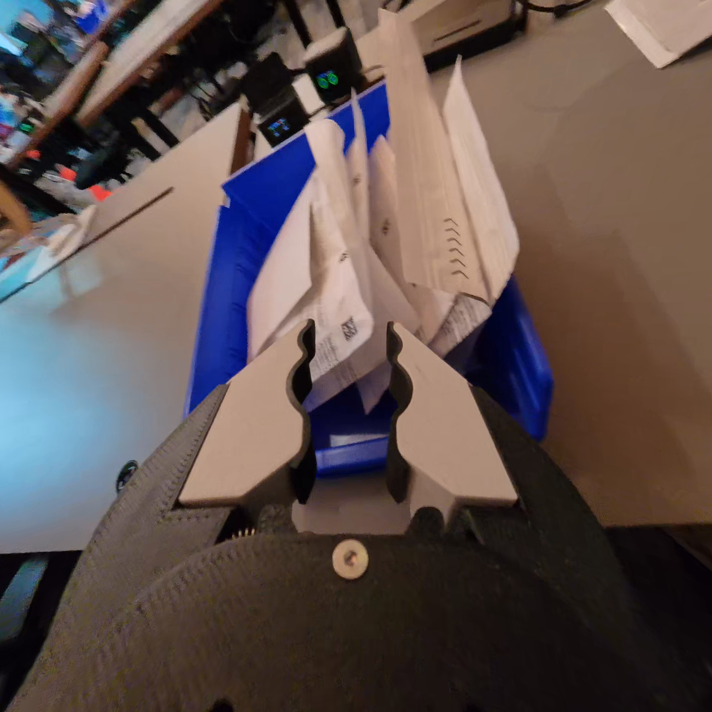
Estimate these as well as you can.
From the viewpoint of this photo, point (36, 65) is 1990 mm away.
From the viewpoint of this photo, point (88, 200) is 2520 mm away.
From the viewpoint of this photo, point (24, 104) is 1651 mm away.
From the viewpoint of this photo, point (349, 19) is 2278 mm away.
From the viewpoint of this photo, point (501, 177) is 291 mm away.
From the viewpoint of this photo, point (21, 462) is 433 mm away.
